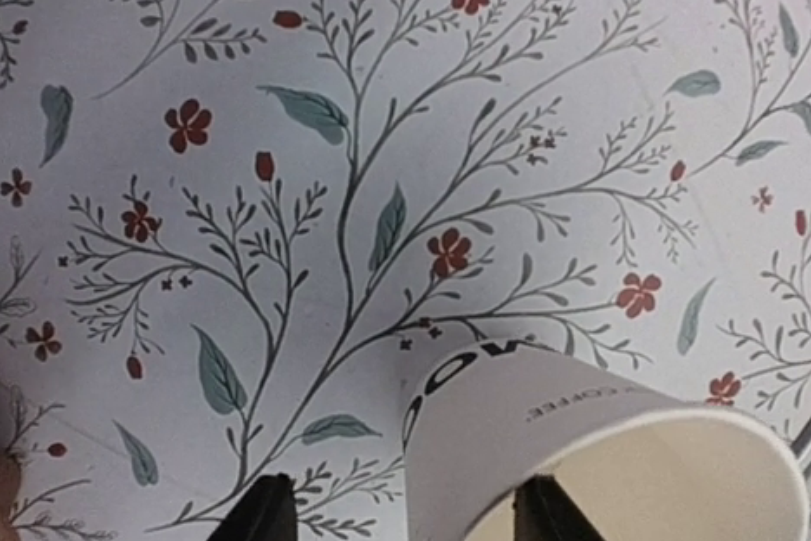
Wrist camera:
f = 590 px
Query: The takeout coffee cup at 692,489: how far in front of the fingers, along the direction the hand points, in m? Return JSON.
Result: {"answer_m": 0.020}
Query: how much to move the arm left or right and up or down so it lines up with the takeout coffee cup at 692,489
Give it in m. Return JSON. Count right and down as positive.
Result: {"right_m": 0.072, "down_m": 0.031}
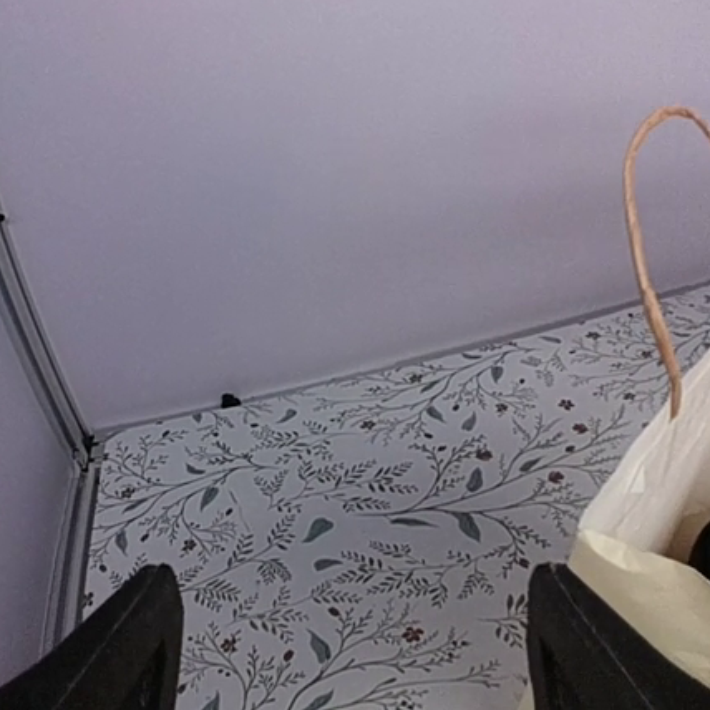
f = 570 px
Query: The twine handle at 649,297: how far in front of the fingers, along the direction the hand points, in m? Return JSON.
Result: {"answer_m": 0.088}
Query: how much to move the arm left or right and up or down so it lines up with the twine handle at 649,297
Give it in m. Return JSON. Positive means right and down.
Result: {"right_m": 0.094, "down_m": -0.020}
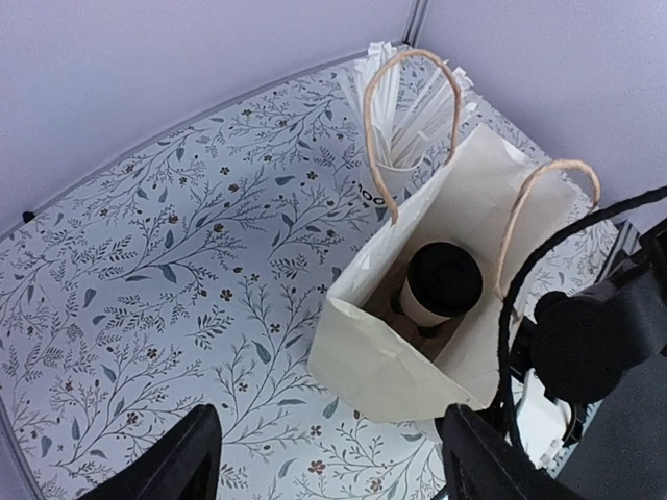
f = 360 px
Query: The black lid at 443,273: how far in front of the fingers, along the direction the hand points, in m? Return JSON.
Result: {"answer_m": 0.257}
